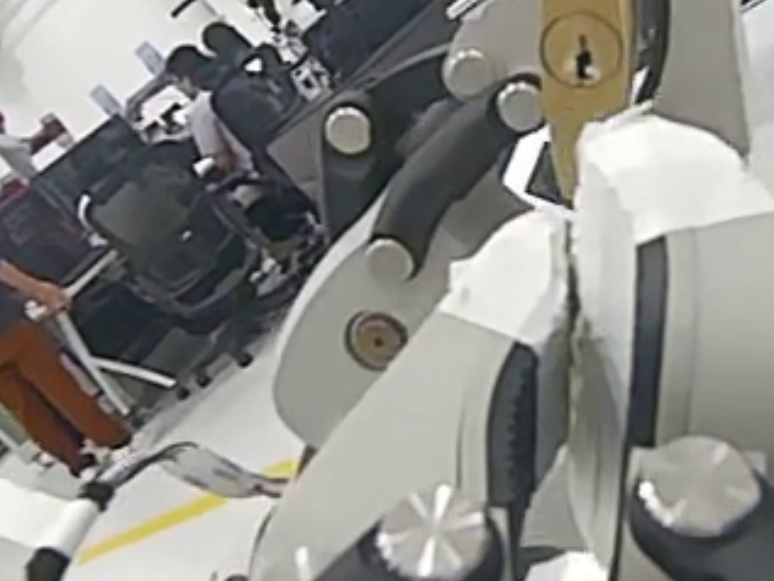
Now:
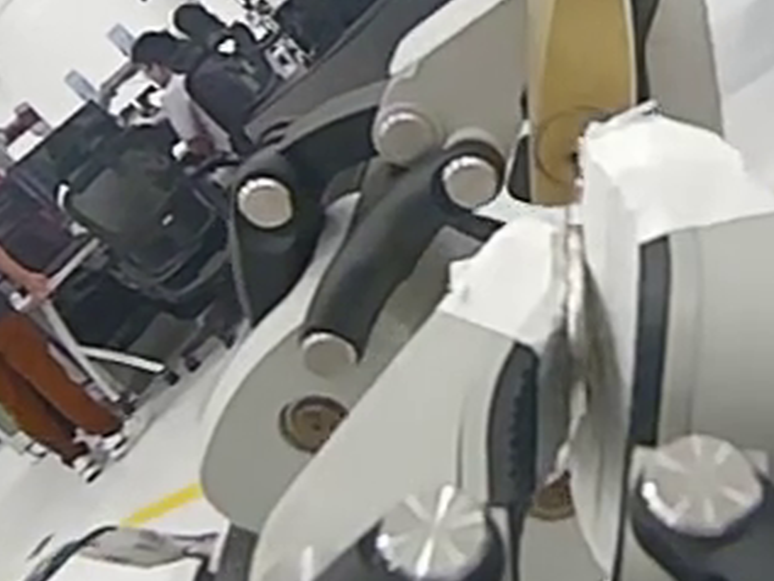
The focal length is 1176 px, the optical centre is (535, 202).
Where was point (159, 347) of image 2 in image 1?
[172, 362]
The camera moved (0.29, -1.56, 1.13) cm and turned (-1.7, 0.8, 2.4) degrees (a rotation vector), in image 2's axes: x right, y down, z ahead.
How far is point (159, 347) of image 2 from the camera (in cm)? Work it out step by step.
Match in image 1: (172, 362)
Lens distortion: small
Without the rotation = (172, 362) rotated by (1.7, -0.8, -2.4) degrees = (162, 343)
Shift in y = 343 - 347 = -4 px, too small to triangulate
Depth by eye ≈ 463.7 cm
